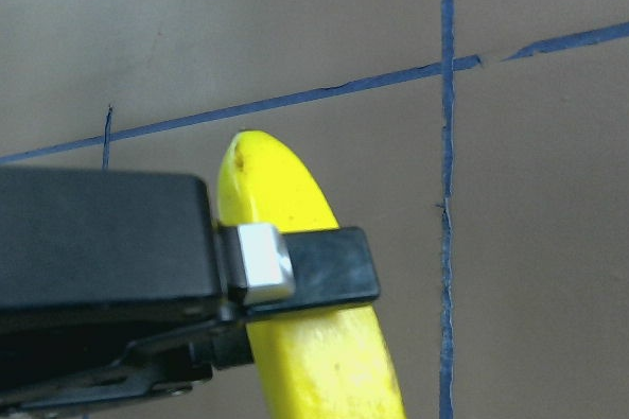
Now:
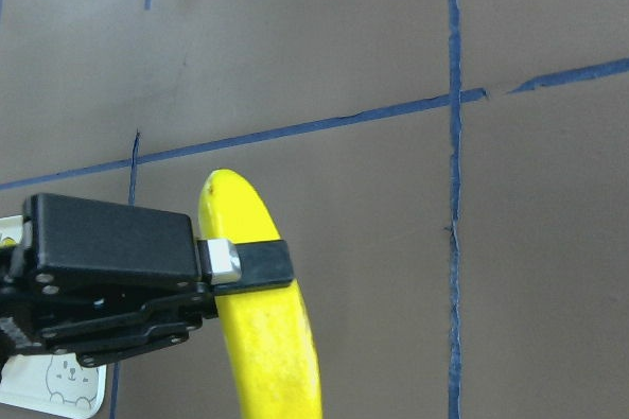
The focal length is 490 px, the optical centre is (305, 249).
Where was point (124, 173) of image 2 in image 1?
[97, 151]
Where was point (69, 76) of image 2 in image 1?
[37, 49]
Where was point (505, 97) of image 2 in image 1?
[501, 64]
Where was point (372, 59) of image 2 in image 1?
[359, 26]
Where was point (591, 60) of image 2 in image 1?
[593, 24]
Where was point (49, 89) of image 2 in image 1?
[16, 63]
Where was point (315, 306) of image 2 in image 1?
hidden
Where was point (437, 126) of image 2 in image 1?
[428, 97]
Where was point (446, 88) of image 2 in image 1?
[437, 56]
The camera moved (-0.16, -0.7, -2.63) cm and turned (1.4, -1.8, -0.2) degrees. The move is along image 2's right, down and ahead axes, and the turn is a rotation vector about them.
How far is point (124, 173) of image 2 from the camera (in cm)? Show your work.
In image 1: (97, 151)
Lens distortion: small
Corrected for the turn = (97, 151) rotated by (-1.4, 1.8, 0.2) degrees = (116, 164)
Disparity in y = 164 - 173 = -9 px, too small to triangulate
Depth by eye ≈ 63.3 cm
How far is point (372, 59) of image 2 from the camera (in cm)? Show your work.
In image 1: (359, 26)
Lens distortion: small
Corrected for the turn = (359, 26) rotated by (-1.4, 1.8, 0.2) degrees = (375, 40)
Disparity in y = 40 - 59 = -19 px
Pixels from centre = 40 - 249 = -209 px
Depth = (focal length * move down - pixels from centre * move ahead) / disparity = (490 * (-0.7) - (-209) * (-2.63)) / (-19) = (-343 - 549.67) / (-19) = -892.67 / (-19) = 47.0 cm
